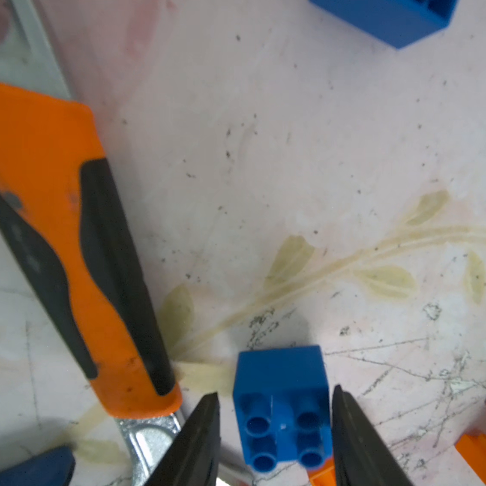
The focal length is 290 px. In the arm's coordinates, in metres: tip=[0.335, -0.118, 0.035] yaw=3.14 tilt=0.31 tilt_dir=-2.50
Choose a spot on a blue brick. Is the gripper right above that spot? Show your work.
Blue brick: at (280, 384)
Spot straight below the gripper: (276, 411)
Offset right in the image ≈ 0.002 m
Offset up in the image ≈ 0.007 m
Image right, in the arm's axes = (cos(yaw), sin(yaw)) = (cos(3.14), sin(3.14)) = (-1.000, 0.002)
Image up, in the arm's axes = (-sin(yaw), cos(yaw)) = (-0.002, -1.000)
Move = offset right × image right + offset up × image up = 0.002 × (-1.000, 0.002) + 0.007 × (-0.002, -1.000) = (-0.002, -0.007) m
Target = tip + move = (0.335, -0.118) + (-0.002, -0.007) = (0.333, -0.125) m
Length of the move = √((-0.002)² + (-0.007)²) = 0.007 m
Lined up (within 0.02 m)? 0.007 < 0.02, so yes
